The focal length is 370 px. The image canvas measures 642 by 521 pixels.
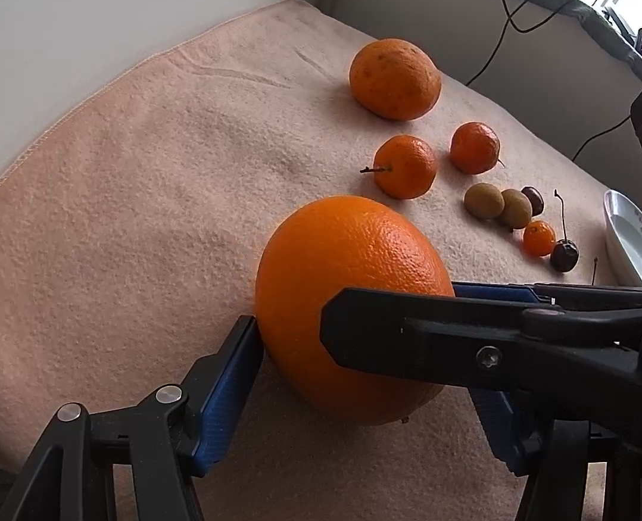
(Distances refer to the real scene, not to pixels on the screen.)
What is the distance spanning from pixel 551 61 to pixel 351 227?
1.761ft

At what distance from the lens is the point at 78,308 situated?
115 mm

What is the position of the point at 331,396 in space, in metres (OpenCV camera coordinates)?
(0.002, 0.037, 0.095)

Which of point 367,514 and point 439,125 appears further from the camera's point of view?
point 439,125

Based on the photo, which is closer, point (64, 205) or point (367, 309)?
point (367, 309)

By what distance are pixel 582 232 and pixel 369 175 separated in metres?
0.232

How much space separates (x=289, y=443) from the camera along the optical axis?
11.8 cm

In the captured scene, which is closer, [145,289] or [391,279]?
[391,279]

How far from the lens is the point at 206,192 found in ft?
0.540

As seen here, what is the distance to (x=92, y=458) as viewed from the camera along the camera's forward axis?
0.062m

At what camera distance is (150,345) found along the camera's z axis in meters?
0.119

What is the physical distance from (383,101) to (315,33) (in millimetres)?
140

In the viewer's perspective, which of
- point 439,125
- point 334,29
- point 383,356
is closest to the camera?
point 383,356

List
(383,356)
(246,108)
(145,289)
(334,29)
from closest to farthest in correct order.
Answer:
(383,356)
(145,289)
(246,108)
(334,29)

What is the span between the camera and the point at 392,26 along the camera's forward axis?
1.513 feet

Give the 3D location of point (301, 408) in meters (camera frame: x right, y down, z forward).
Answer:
(-0.008, 0.054, 0.126)

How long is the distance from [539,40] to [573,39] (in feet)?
0.191

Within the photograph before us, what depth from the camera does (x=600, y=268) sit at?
25.9cm

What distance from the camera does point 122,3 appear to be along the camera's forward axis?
0.136 metres

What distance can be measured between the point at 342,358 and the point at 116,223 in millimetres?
113

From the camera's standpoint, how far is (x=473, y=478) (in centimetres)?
12.5

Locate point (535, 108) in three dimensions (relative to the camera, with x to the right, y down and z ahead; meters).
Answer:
(0.338, -0.239, 0.472)

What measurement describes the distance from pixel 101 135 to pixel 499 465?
0.811 feet
